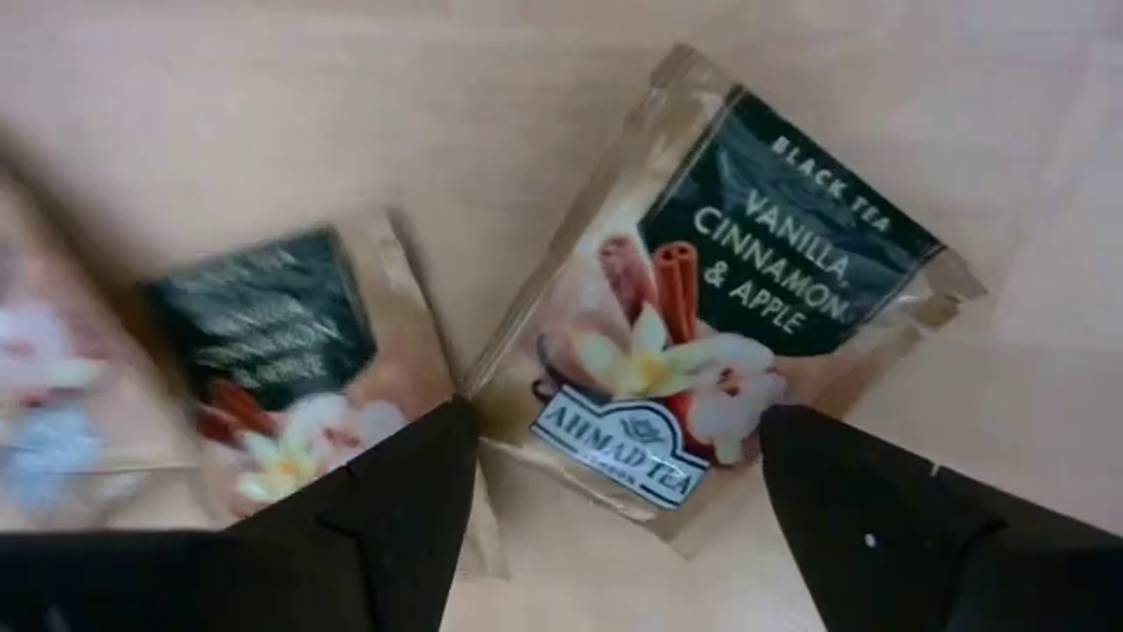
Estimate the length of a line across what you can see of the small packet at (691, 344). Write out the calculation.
Actual size ≈ 7.1 cm
Edges: (580, 487), (835, 160)
Size in the image = √((835 − 580)² + (487 − 160)²) = 415 px
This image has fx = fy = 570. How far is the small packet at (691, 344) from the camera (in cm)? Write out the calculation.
Distance = focal length × actual size ÷ size in the image = 570 × 7.1 ÷ 415 = 9.8 cm
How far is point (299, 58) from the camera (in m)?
0.089
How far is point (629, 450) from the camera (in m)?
0.103
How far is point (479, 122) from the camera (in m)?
0.090
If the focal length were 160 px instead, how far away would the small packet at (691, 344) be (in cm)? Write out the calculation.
Distance = focal length × actual size ÷ size in the image = 160 × 7.1 ÷ 415 = 2.7 cm
